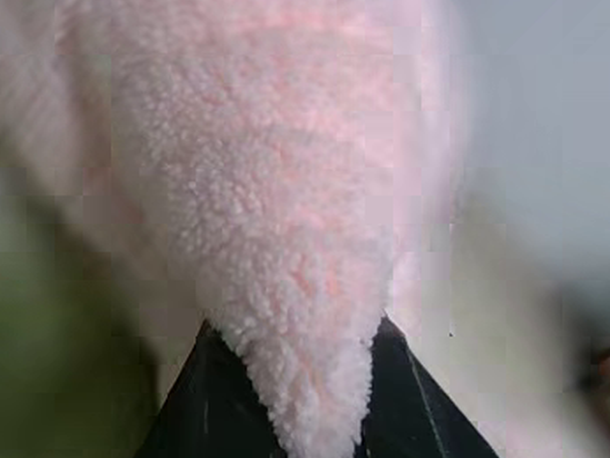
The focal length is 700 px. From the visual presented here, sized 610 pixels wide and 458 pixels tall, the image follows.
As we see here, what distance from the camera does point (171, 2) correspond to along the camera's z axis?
8.8 cm

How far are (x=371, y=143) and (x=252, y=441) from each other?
0.126 ft

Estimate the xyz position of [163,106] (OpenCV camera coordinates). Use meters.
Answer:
(-0.017, -0.015, 0.082)

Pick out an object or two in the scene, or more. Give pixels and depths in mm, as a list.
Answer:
- towel (251,129): 79 mm

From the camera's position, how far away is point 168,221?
7.7cm

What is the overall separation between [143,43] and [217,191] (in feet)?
0.082

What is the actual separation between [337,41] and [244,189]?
2.8cm

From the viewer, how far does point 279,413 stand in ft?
0.217

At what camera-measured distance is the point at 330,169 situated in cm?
7.9

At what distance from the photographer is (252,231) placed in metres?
0.073

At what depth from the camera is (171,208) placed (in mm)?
77

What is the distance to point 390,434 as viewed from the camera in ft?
0.218

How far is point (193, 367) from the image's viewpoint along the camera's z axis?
0.226 feet

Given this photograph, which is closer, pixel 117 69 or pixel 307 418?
pixel 307 418

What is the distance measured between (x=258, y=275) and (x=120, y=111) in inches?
1.23

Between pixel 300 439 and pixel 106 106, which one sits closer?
pixel 300 439

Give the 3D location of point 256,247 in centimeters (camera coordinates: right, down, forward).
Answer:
(-0.5, 0.2, 7.2)
